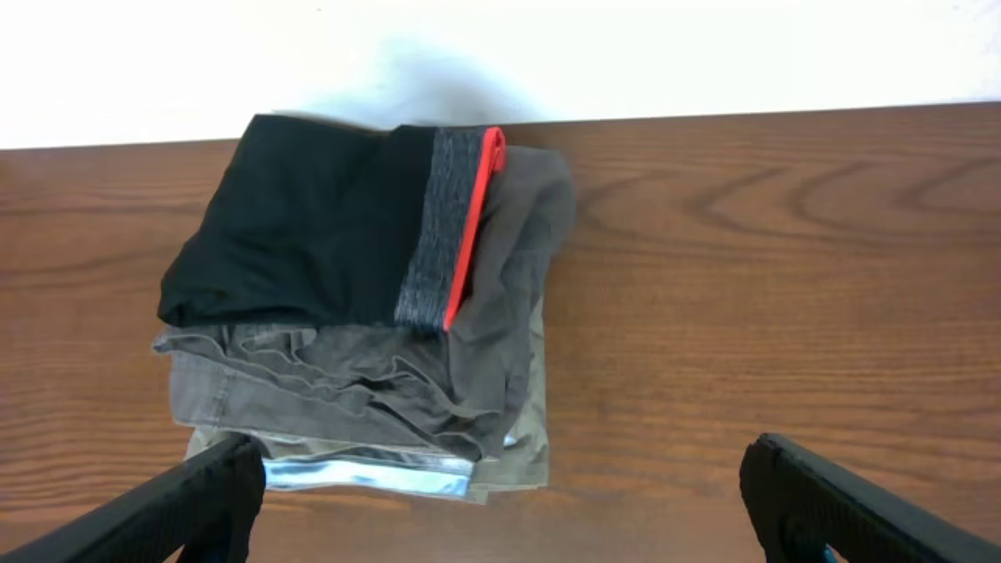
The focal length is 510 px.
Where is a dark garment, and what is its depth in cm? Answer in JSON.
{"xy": [332, 241], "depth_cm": 38.8}
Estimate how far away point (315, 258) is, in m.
0.379
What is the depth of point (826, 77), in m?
0.466
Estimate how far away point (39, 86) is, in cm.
43.9
